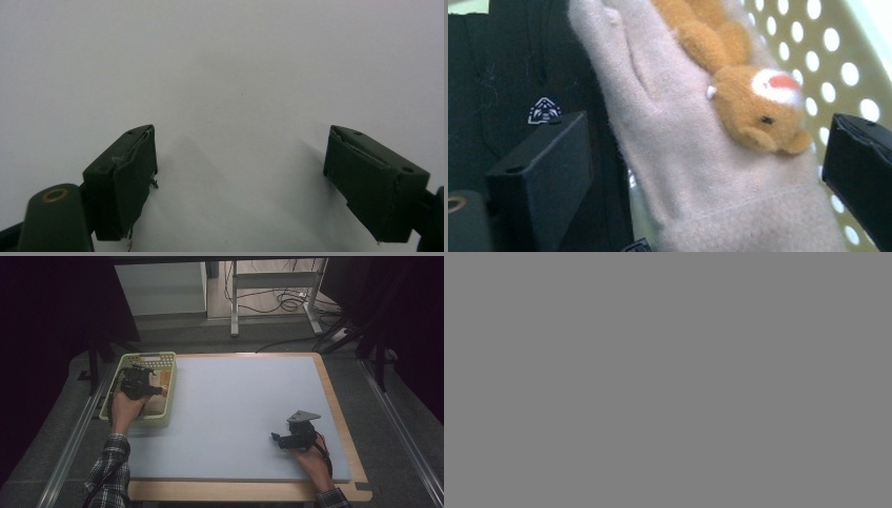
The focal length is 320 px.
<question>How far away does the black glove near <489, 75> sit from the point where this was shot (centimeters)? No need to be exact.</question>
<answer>Around 15 centimetres.</answer>
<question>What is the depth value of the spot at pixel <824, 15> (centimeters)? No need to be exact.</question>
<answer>Around 12 centimetres.</answer>
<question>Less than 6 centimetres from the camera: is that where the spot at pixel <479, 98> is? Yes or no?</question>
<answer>No.</answer>
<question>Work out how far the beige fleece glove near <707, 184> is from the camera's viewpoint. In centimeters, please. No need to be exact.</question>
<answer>Around 12 centimetres.</answer>
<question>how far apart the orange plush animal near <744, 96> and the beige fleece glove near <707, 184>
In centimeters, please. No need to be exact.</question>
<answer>Around 4 centimetres.</answer>
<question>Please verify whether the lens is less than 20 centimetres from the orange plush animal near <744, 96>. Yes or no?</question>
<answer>Yes.</answer>
